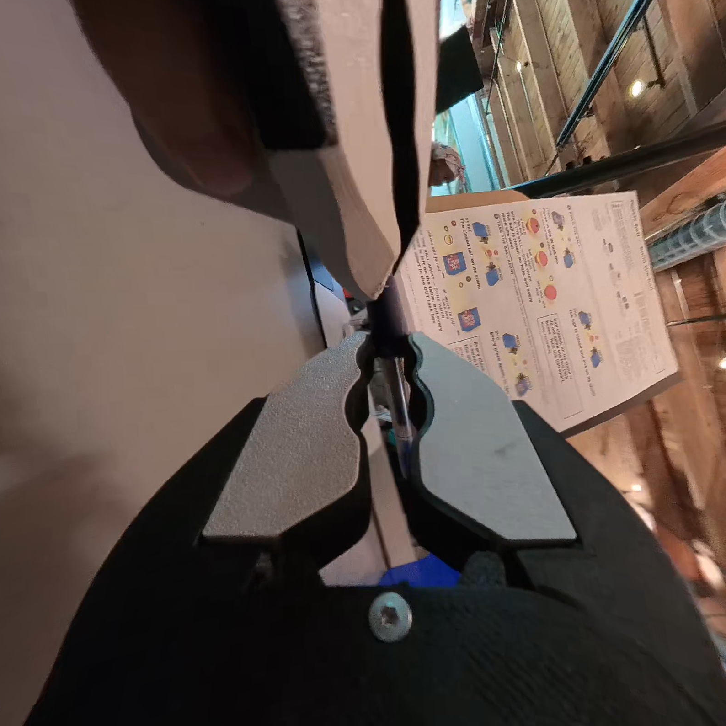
I want to know how far pixel 627,80 is from the camera. No need to be exact. Say it as you would aloud.
Answer:
three hundred sixty-four centimetres
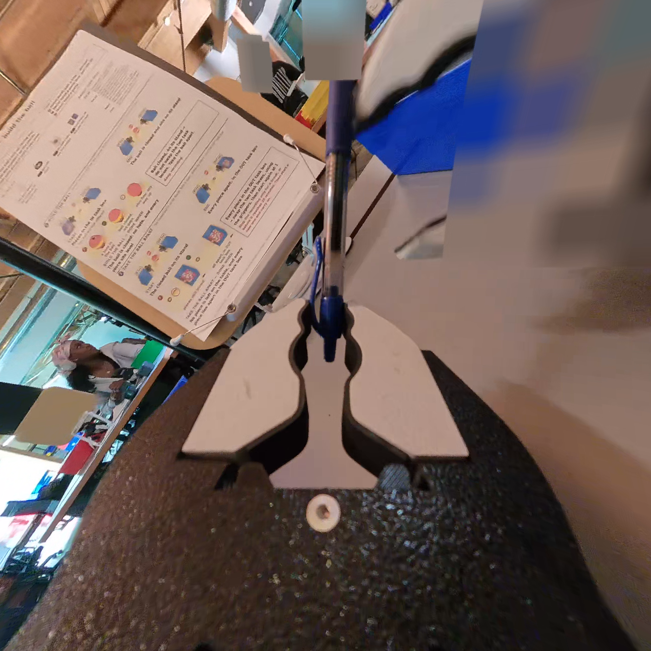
I want to know how far pixel 116,629 is from the camera. No need to be exact. Say it as you would aloud.
Answer:
four centimetres
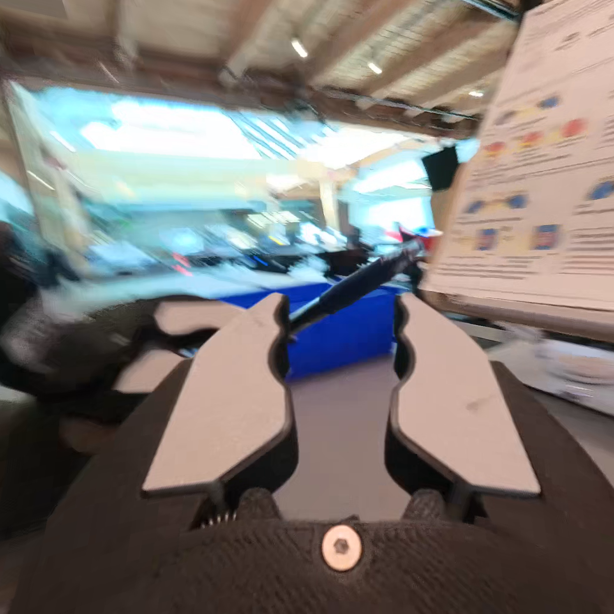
I want to know how far pixel 524,188 is from the camera. No need to be exact. Say it as you would aloud.
Answer:
thirty-five centimetres
